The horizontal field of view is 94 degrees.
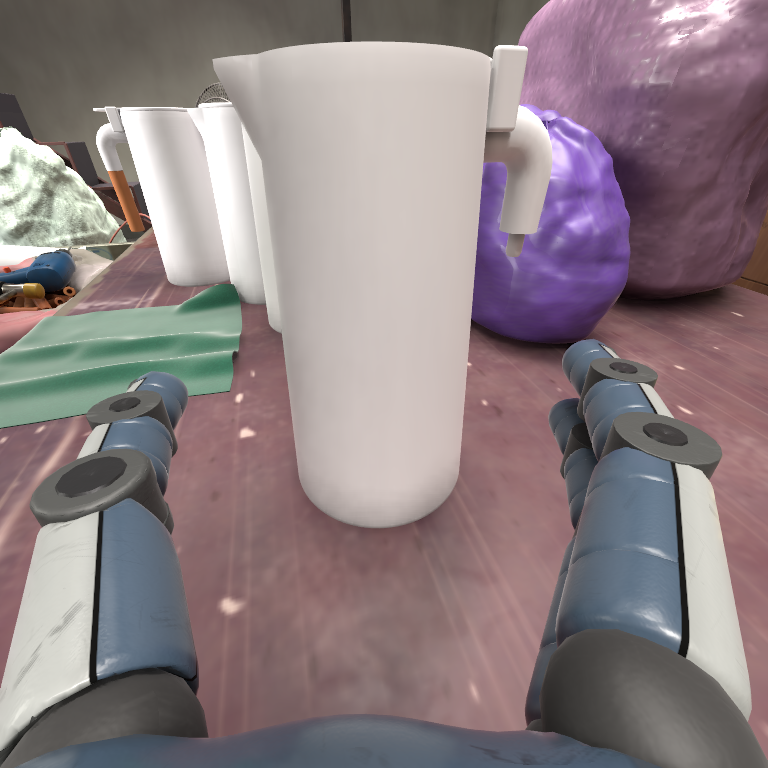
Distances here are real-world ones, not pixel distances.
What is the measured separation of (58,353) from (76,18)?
14.104 feet

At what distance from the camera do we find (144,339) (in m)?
0.441

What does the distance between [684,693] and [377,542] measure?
8.59 inches

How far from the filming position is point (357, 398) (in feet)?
0.612

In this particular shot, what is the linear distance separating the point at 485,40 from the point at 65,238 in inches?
168.31

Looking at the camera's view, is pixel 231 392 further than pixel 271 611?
Yes

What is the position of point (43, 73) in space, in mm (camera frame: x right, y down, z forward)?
(-2834, -2584, 2960)

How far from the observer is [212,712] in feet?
0.548

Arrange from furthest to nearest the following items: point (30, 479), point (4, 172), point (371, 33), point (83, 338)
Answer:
point (371, 33) → point (4, 172) → point (83, 338) → point (30, 479)

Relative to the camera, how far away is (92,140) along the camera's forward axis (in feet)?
10.710

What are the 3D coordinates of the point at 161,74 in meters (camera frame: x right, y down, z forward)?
(-1.971, -2.742, 3.150)

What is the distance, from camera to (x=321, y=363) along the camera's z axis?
18.2cm

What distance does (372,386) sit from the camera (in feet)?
0.597

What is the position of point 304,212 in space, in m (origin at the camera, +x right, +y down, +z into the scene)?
(-0.033, -0.070, 0.146)

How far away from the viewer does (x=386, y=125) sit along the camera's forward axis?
0.125m

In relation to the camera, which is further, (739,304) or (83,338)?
(739,304)

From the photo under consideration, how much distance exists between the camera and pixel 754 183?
469 mm

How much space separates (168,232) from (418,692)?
674 millimetres

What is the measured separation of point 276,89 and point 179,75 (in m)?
4.427

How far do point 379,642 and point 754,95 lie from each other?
632 millimetres

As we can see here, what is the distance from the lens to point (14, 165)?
63.64 inches

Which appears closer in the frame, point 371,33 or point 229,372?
point 229,372

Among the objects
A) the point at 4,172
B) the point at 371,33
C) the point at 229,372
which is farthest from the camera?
the point at 371,33
